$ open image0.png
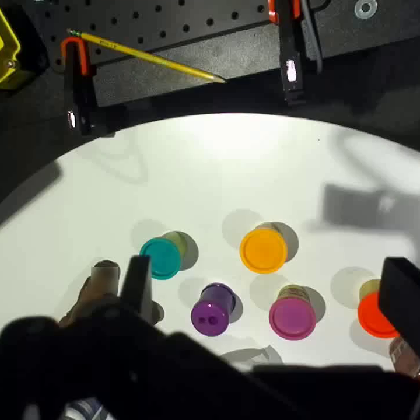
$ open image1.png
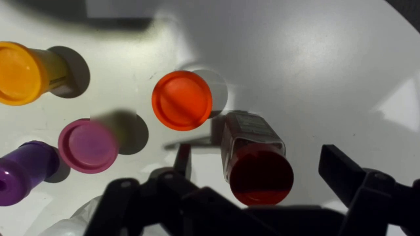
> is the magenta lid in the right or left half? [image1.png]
left
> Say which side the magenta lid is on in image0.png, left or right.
right
